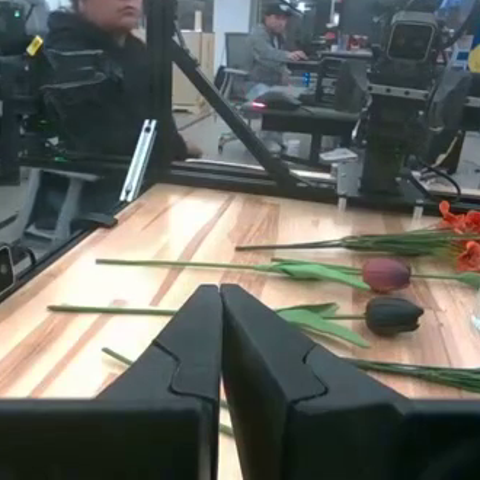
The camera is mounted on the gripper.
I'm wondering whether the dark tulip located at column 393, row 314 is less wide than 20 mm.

no

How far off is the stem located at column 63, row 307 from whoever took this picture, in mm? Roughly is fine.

444 mm

